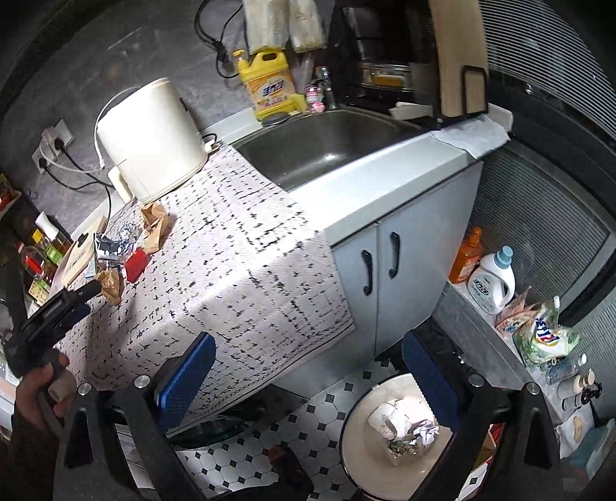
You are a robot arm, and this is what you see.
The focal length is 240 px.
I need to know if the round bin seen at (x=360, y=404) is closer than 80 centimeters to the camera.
yep
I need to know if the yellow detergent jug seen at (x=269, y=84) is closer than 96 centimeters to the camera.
yep
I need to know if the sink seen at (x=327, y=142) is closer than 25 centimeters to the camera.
nope
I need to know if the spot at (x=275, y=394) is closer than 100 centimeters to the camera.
yep
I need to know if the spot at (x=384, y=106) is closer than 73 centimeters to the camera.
yep
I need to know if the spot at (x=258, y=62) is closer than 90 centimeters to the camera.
yep
